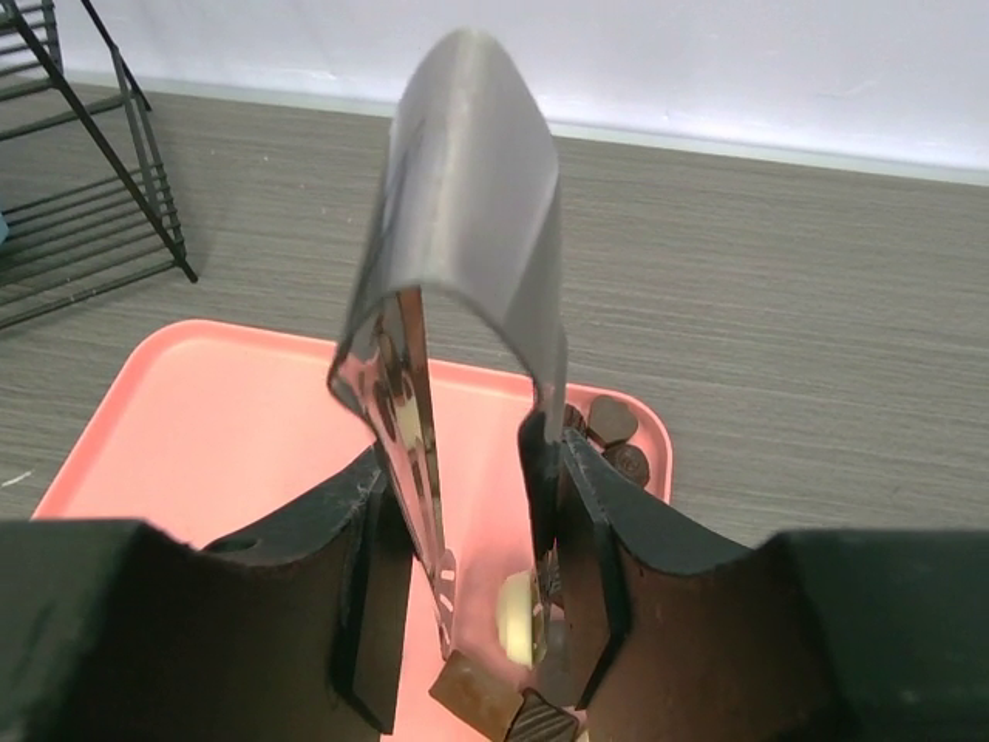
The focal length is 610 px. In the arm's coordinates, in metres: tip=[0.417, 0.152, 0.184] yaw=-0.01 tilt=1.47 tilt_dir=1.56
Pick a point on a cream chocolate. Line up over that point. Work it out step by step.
Cream chocolate: at (513, 617)
Where the gripper would land: (498, 597)
Gap right in the picture ~ 0.007 m
Gap up in the picture ~ -0.011 m
Picture right, in the arm's axes = (cos(yaw), sin(yaw)) = (cos(-0.01), sin(-0.01)) = (1.000, -0.010)
Picture up, in the arm's axes = (-sin(yaw), cos(yaw)) = (0.010, 1.000)
Move = gap right * picture right + gap up * picture up = 0.007 * (1.000, -0.010) + (-0.011) * (0.010, 1.000) = (0.007, -0.011) m
New position = tip + move = (0.417, 0.152) + (0.007, -0.011) = (0.424, 0.141) m
Distance to move = sqrt(0.007**2 + (-0.011)**2) = 0.013 m
Lined up before the move (within 0.02 m)? 0.013 < 0.02, so yes
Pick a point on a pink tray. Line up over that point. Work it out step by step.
Pink tray: at (234, 435)
Where the gripper would land: (498, 597)
Gap right in the picture ~ -0.144 m
Gap up in the picture ~ 0.085 m
Picture right, in the arm's axes = (cos(yaw), sin(yaw)) = (cos(-0.01), sin(-0.01)) = (1.000, -0.010)
Picture up, in the arm's axes = (-sin(yaw), cos(yaw)) = (0.010, 1.000)
Move = gap right * picture right + gap up * picture up = -0.144 * (1.000, -0.010) + 0.085 * (0.010, 1.000) = (-0.143, 0.086) m
New position = tip + move = (0.417, 0.152) + (-0.143, 0.086) = (0.274, 0.238) m
Distance to move = sqrt((-0.143)**2 + 0.086**2) = 0.167 m
Lined up before the move (within 0.02 m)? 0.167 >= 0.02, so no
